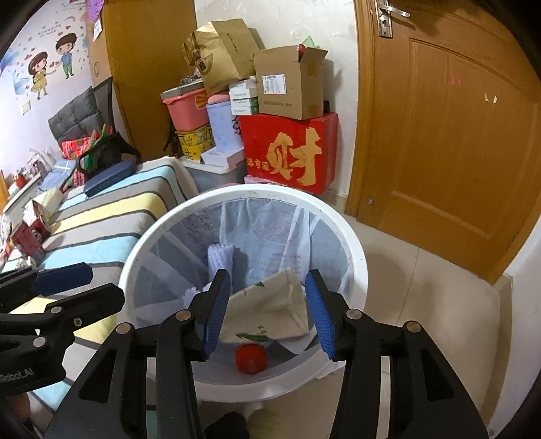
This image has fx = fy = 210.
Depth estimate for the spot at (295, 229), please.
10.2 in
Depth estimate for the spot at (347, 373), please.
2.0 in
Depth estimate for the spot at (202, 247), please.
11.3 in
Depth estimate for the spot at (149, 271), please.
8.1 in
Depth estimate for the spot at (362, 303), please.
5.2 in
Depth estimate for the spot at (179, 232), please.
9.9 in
